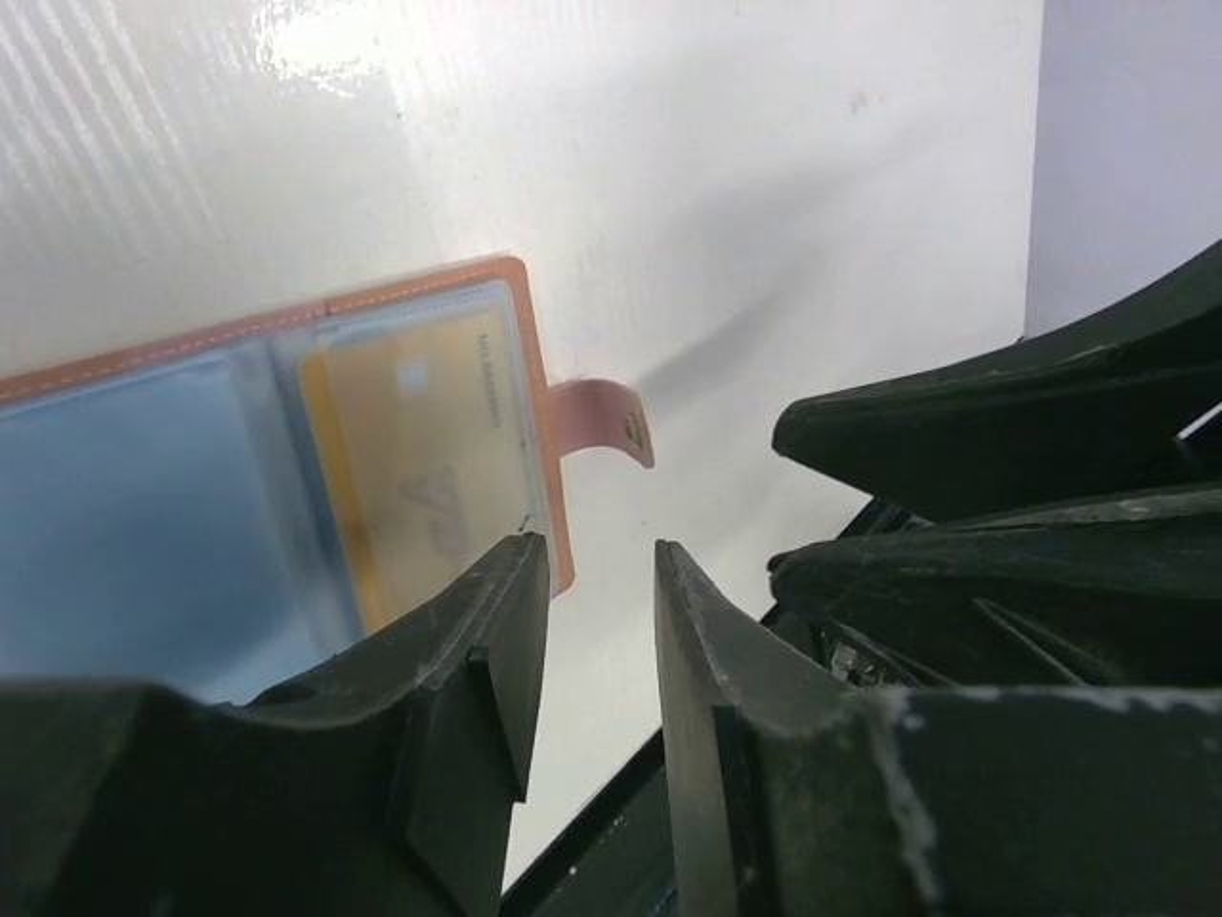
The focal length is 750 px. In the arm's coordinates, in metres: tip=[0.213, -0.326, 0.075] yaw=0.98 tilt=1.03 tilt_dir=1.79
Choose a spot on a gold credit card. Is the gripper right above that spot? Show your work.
Gold credit card: at (422, 438)
Spot straight below the gripper: (424, 494)
Gap right in the picture ≈ 0.000 m
Gap up in the picture ≈ 0.014 m
Picture right, in the arm's axes = (cos(yaw), sin(yaw)) = (cos(0.98), sin(0.98)) = (0.557, 0.830)
Picture up, in the arm's axes = (-sin(yaw), cos(yaw)) = (-0.830, 0.557)
Move = gap right * picture right + gap up * picture up = 0.000 * (0.557, 0.830) + 0.014 * (-0.830, 0.557) = (-0.012, 0.008) m
New position = tip + move = (0.213, -0.326) + (-0.012, 0.008) = (0.201, -0.318) m
Length of the move = sqrt((-0.012)^2 + 0.008^2) = 0.014 m
Lined up (within 0.02 m)? 0.014 < 0.02, so yes
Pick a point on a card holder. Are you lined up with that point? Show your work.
Card holder: at (231, 497)
Spot straight below the gripper: (424, 494)
Gap right in the picture ≈ -0.046 m
Gap up in the picture ≈ 0.008 m
Picture right, in the arm's axes = (cos(yaw), sin(yaw)) = (cos(0.98), sin(0.98)) = (0.557, 0.830)
Picture up, in the arm's axes = (-sin(yaw), cos(yaw)) = (-0.830, 0.557)
Move = gap right * picture right + gap up * picture up = -0.046 * (0.557, 0.830) + 0.008 * (-0.830, 0.557) = (-0.032, -0.034) m
New position = tip + move = (0.213, -0.326) + (-0.032, -0.034) = (0.181, -0.360) m
Length of the move = sqrt((-0.032)^2 + (-0.034)^2) = 0.047 m
Lined up (within 0.02 m)? 0.047 >= 0.02, so no
